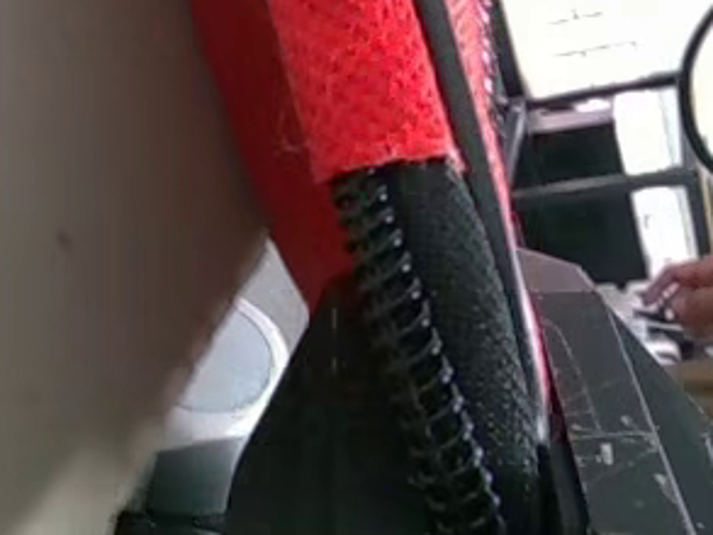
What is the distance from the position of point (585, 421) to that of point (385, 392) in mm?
14

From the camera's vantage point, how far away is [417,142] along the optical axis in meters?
0.062

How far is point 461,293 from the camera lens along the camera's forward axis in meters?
0.063

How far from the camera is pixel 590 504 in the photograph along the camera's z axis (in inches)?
2.41

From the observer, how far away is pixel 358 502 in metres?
0.062

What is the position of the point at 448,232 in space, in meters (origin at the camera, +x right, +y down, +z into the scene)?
(0.006, -0.002, 0.062)

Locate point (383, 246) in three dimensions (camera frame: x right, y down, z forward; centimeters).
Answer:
(0.2, -0.1, 6.3)

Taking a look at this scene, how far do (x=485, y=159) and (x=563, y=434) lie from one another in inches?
0.78

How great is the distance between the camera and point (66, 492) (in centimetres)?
10.0

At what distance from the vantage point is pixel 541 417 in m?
0.065

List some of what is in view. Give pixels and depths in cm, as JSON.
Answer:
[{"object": "zip", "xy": [419, 344], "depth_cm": 6.3}]

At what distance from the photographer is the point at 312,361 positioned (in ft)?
0.240

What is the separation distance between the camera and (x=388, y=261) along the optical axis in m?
0.063
